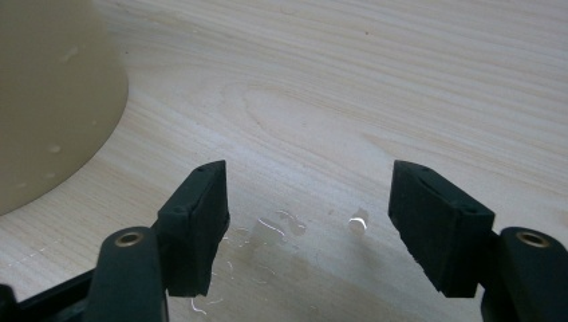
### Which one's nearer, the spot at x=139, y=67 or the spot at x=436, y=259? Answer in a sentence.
Between the spot at x=139, y=67 and the spot at x=436, y=259, the one that comes first in depth is the spot at x=436, y=259.

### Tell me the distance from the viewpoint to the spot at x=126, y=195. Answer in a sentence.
Measured from the camera, the spot at x=126, y=195 is 131 millimetres away.

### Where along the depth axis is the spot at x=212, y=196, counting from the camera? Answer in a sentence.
Looking through the camera, the spot at x=212, y=196 is about 81 millimetres away.

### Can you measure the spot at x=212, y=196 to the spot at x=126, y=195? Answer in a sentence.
The Euclidean distance from the spot at x=212, y=196 to the spot at x=126, y=195 measures 71 millimetres.

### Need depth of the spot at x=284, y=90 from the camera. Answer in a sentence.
From where the picture was taken, the spot at x=284, y=90 is about 165 millimetres away.

